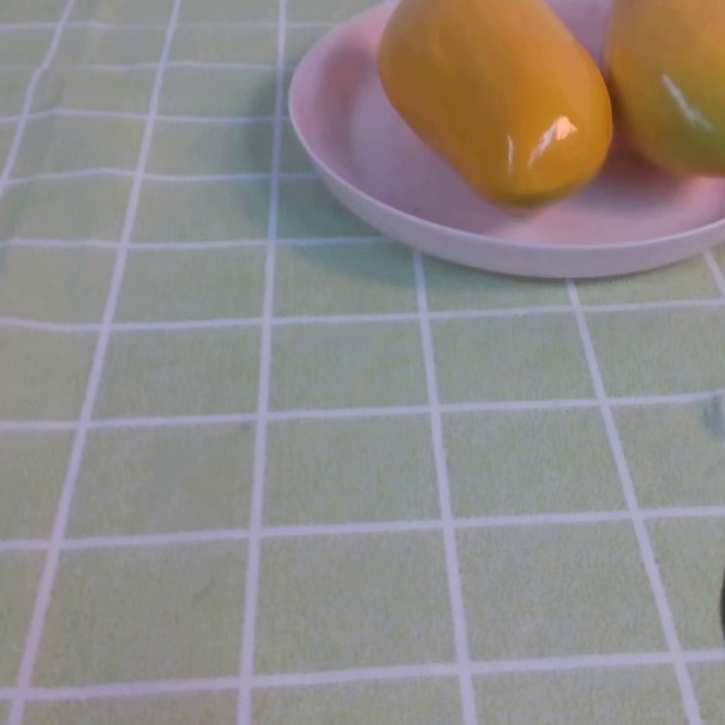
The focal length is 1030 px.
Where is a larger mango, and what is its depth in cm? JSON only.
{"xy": [489, 77], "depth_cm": 32.9}
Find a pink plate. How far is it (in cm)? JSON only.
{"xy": [641, 218], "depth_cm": 35.5}
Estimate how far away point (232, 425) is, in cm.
28.5
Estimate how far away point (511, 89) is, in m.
0.32
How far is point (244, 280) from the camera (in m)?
0.33
